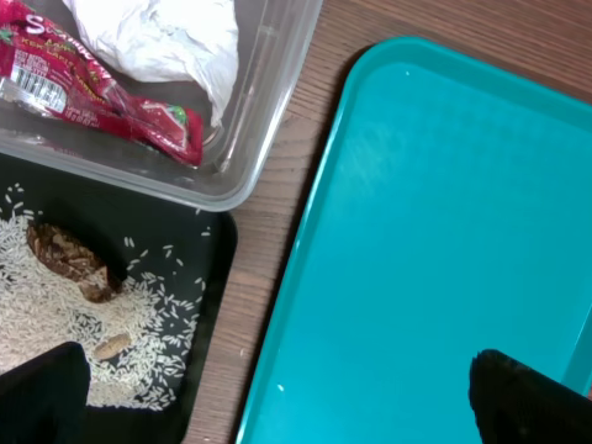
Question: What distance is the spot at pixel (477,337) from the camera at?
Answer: 0.354 meters

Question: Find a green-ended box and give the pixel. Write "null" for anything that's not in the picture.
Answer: null

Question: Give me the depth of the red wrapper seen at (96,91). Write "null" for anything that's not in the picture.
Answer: 0.226 meters

